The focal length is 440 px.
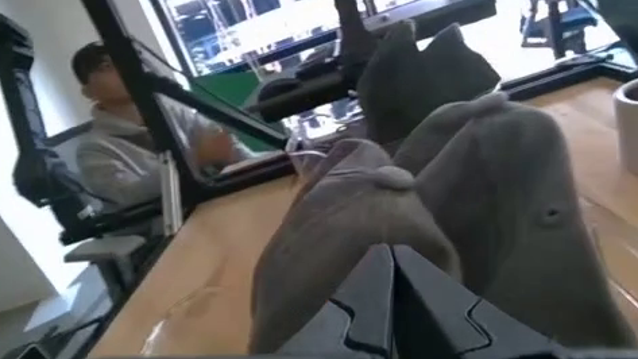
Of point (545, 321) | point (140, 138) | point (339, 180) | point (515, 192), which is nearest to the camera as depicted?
point (545, 321)

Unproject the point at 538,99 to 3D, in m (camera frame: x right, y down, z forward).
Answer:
(0.363, -0.133, 0.692)

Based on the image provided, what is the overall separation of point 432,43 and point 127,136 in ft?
4.481

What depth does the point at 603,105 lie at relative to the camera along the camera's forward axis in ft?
1.881

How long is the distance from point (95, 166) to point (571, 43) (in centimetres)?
349.8

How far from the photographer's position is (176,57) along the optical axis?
4.050m

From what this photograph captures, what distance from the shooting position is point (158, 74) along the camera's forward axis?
74.2 cm

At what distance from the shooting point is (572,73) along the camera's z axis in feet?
2.289

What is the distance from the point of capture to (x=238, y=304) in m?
0.456

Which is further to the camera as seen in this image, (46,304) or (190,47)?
(190,47)

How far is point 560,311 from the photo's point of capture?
0.123 m

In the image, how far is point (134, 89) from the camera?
746 millimetres

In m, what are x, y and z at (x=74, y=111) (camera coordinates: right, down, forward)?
(-1.791, -0.502, 3.364)

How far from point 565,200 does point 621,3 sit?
0.317 metres

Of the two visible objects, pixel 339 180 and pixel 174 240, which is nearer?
pixel 339 180

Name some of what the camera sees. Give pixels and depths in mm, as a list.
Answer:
- table (215, 267): 550 mm

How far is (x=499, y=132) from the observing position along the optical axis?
16.1 cm

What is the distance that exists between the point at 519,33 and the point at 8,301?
4305mm
